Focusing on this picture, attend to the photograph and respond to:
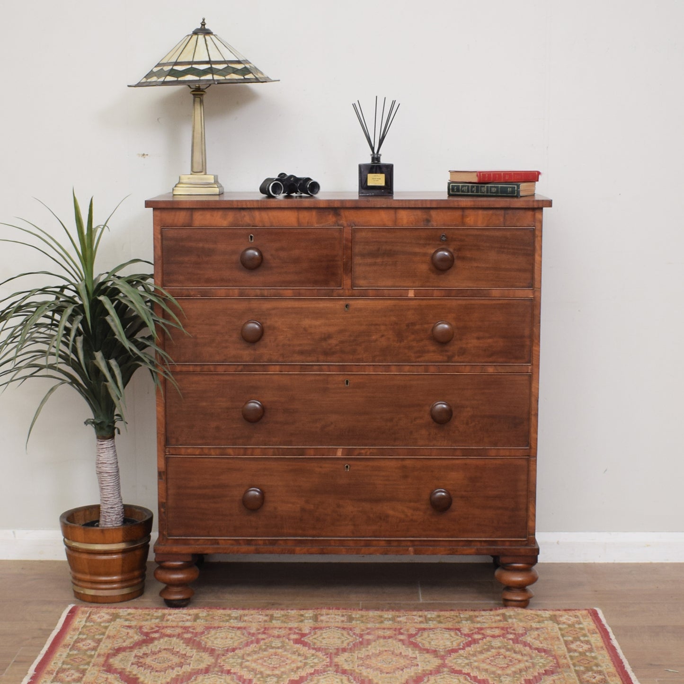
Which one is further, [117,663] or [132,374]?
[132,374]

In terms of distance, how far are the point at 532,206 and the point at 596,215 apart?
54 cm

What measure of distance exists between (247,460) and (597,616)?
1.06m

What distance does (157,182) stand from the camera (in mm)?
2656

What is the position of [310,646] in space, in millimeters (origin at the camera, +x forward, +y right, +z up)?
(2168, -82, -785)

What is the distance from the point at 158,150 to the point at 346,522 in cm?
129

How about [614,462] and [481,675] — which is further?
[614,462]

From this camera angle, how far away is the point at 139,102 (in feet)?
8.64

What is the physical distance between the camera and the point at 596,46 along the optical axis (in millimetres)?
2572

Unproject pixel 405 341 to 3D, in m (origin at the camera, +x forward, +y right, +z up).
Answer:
(2.28, 0.17, 0.00)

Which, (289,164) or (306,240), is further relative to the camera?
(289,164)

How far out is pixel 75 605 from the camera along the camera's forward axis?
2410 mm

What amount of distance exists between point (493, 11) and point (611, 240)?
796 millimetres

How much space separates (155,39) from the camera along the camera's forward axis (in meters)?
2.59

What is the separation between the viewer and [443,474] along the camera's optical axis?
232 cm

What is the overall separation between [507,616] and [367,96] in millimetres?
1589

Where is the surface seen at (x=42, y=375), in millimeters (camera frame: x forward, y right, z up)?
(2367, -844, -95)

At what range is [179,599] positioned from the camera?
94.3 inches

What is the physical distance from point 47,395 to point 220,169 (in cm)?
90

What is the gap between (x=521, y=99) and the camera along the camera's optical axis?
260 cm

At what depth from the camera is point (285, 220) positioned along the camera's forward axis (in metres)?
2.23
